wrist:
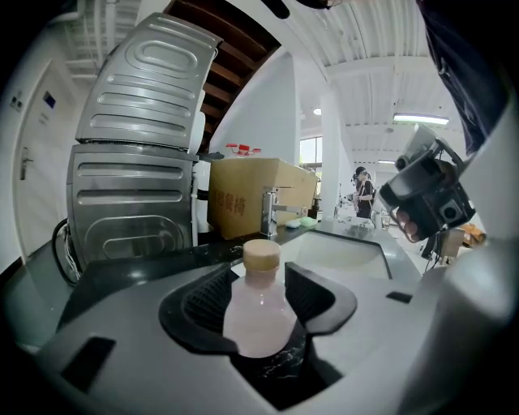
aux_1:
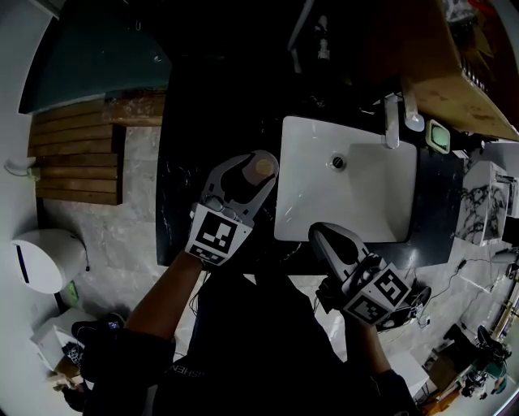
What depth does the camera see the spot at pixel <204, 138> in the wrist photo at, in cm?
179.9
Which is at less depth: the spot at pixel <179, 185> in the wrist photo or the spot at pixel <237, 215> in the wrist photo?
spot at pixel <179, 185> in the wrist photo
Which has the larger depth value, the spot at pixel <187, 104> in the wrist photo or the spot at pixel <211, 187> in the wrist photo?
spot at pixel <211, 187> in the wrist photo
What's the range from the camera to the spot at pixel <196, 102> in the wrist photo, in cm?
41.8
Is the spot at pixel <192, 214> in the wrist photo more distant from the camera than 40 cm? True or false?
True.
